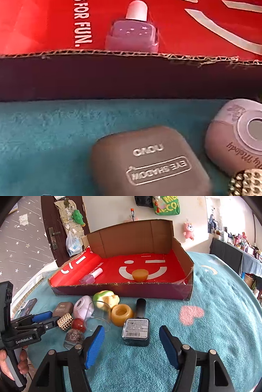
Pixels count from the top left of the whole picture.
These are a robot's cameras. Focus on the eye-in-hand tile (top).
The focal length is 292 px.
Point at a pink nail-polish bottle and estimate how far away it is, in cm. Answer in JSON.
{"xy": [133, 34], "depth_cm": 18.9}
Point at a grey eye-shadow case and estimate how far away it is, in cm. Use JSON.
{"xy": [149, 178], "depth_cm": 11.8}
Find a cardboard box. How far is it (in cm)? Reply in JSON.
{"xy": [85, 85], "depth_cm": 15.7}
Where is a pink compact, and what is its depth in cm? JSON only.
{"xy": [250, 141], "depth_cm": 13.8}
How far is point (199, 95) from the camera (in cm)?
18.0
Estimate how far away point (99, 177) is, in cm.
12.1
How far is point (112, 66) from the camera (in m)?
0.144
